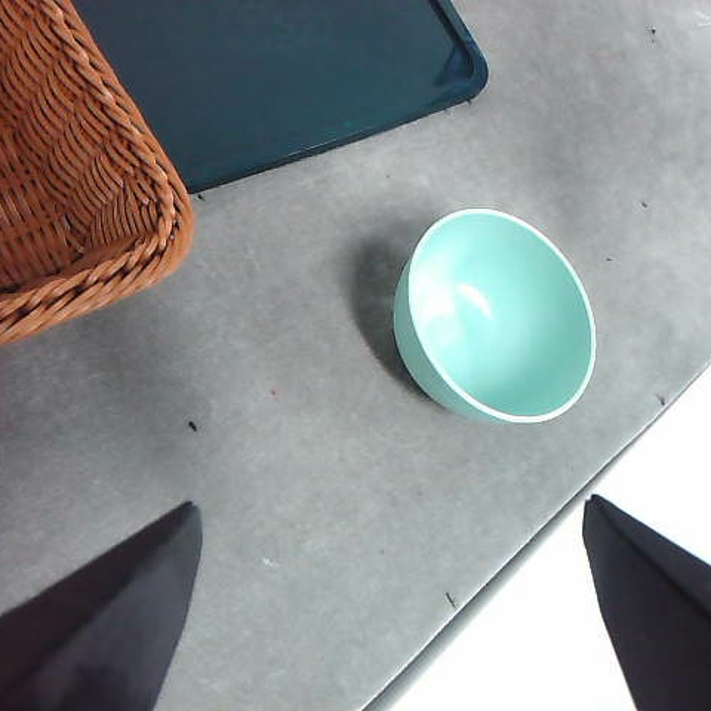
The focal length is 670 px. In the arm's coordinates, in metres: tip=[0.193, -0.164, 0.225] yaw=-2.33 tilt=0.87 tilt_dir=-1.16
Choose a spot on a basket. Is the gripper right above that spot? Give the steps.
Basket: pixel (73, 218)
Going straight down, the gripper lands at: (201, 603)
Gap right in the picture: about -0.079 m
Gap up in the picture: about 0.159 m
Picture right, in the arm's axes = (cos(yaw), sin(yaw)) = (cos(-2.33), sin(-2.33)) = (-0.688, -0.725)
Picture up, in the arm's axes = (-sin(yaw), cos(yaw)) = (0.725, -0.688)
Move = gap right * picture right + gap up * picture up = -0.079 * (-0.688, -0.725) + 0.159 * (0.725, -0.688) = (0.170, -0.052) m
Target = tip + move = (0.193, -0.164) + (0.170, -0.052) = (0.363, -0.216) m
Length of the move = sqrt(0.170^2 + (-0.052)^2) = 0.178 m
Lined up (within 0.02 m)? 0.178 >= 0.02, so no
